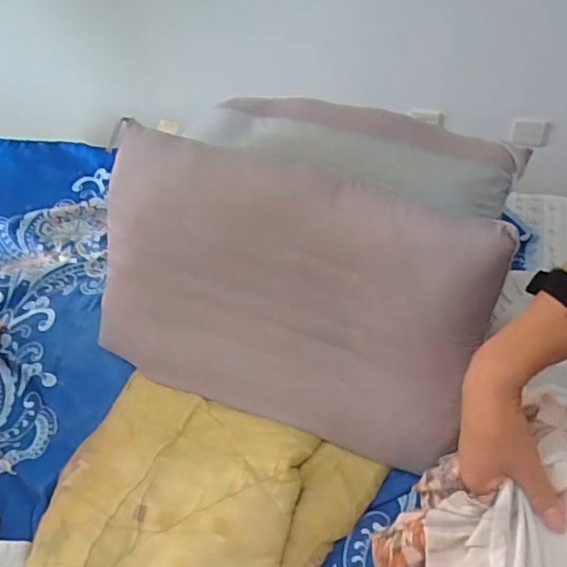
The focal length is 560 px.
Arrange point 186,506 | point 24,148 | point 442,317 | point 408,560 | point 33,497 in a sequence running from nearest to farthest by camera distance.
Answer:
point 408,560 → point 442,317 → point 186,506 → point 33,497 → point 24,148

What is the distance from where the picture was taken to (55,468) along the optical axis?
0.936m

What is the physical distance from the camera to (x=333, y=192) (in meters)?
0.762

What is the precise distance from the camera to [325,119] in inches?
40.57

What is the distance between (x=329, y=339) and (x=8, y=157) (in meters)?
1.133

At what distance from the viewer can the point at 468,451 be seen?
0.443m

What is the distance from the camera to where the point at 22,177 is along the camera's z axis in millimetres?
1474

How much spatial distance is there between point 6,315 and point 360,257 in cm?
79.7

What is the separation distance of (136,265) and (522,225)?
799 millimetres

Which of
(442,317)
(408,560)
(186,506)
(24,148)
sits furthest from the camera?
(24,148)

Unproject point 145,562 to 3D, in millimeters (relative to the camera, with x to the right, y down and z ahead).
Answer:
(-187, 380, 768)

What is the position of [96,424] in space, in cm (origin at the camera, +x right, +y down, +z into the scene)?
(-32.4, 24.6, 98.5)

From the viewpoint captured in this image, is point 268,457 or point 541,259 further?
point 541,259

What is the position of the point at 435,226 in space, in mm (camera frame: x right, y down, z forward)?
(187, -70, 687)

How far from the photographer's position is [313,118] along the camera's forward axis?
1048 millimetres

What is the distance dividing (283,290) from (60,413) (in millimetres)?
474

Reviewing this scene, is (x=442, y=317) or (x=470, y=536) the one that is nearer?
(x=470, y=536)

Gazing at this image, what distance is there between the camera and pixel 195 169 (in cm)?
88.4

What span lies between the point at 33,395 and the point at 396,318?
694 mm

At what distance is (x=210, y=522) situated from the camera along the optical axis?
0.785 m

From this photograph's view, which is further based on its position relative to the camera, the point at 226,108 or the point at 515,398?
the point at 226,108

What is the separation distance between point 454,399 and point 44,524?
0.625 meters

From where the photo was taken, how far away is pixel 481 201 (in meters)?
0.842
